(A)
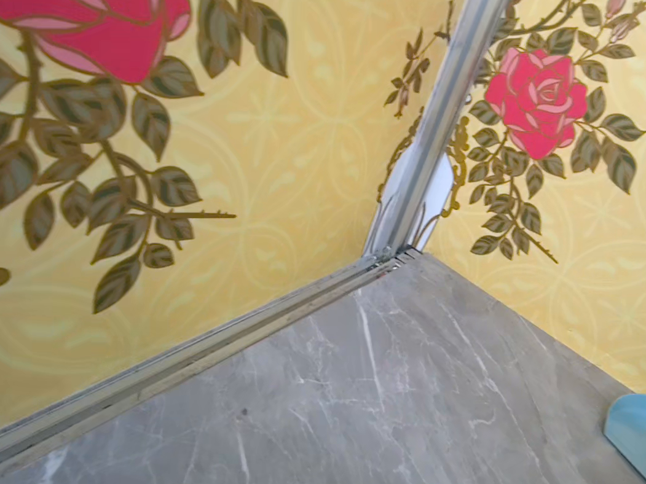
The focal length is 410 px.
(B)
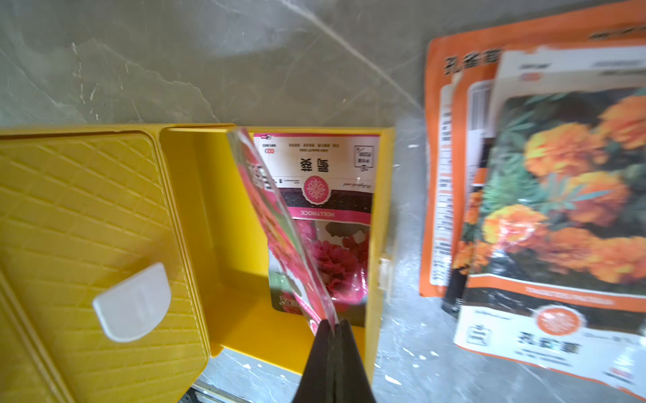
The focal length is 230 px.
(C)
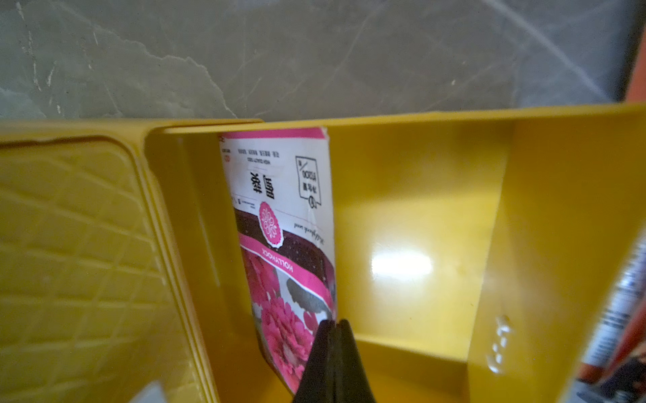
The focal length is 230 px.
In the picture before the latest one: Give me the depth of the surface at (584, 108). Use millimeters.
112 mm.
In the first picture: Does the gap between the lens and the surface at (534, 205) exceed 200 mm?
yes
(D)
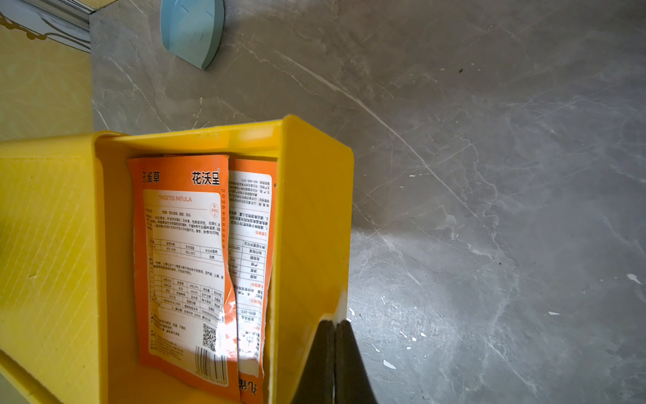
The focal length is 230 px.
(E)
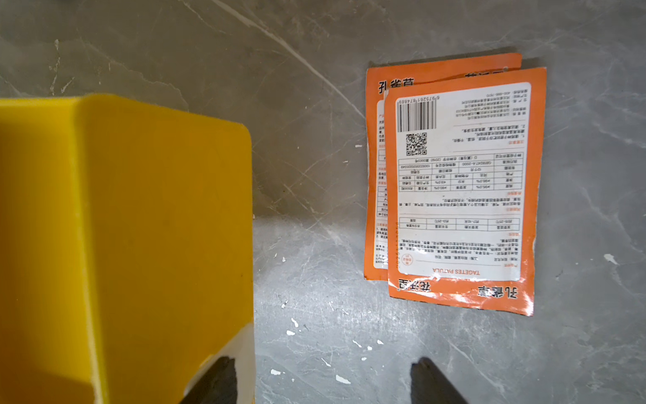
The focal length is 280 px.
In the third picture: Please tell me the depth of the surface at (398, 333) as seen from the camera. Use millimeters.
Depth: 160 mm.
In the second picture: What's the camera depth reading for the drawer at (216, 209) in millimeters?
That's 241 mm.
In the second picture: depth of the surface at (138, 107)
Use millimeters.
Estimated at 248 mm.
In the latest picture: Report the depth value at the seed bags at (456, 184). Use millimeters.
The depth is 230 mm.
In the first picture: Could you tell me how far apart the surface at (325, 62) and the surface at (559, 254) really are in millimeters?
Approximately 363 mm.
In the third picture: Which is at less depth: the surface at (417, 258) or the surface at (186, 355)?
The surface at (186, 355) is nearer the lens.
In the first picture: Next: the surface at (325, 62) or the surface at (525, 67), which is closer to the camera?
The surface at (325, 62) is in front.
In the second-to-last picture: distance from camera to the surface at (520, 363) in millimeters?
Looks like 239 mm.
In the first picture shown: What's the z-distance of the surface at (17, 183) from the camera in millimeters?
Around 242 mm.
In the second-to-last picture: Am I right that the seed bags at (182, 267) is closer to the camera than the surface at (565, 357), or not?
yes
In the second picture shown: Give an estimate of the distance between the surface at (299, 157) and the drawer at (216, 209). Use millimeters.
Looks like 116 mm.
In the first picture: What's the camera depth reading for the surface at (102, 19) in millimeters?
I'd say 236 mm.
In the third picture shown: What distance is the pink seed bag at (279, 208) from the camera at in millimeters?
Depth: 106 mm.
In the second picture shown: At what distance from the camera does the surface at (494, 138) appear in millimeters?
It's roughly 131 mm from the lens.
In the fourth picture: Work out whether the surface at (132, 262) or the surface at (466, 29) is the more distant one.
The surface at (466, 29) lies farther out.
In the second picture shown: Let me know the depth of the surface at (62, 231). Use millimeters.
The camera is 108 mm from the surface at (62, 231).
